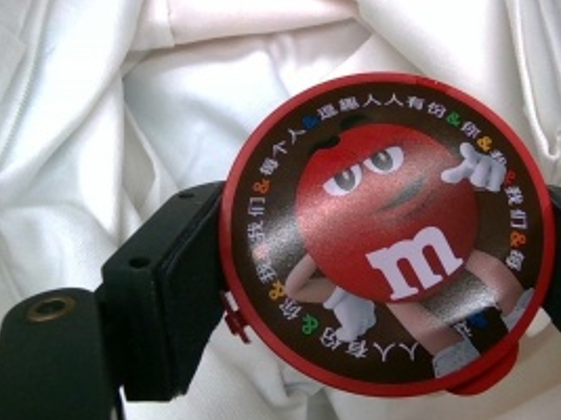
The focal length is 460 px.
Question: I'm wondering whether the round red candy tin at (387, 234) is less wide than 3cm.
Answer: nope

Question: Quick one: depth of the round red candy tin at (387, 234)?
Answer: 8.9cm

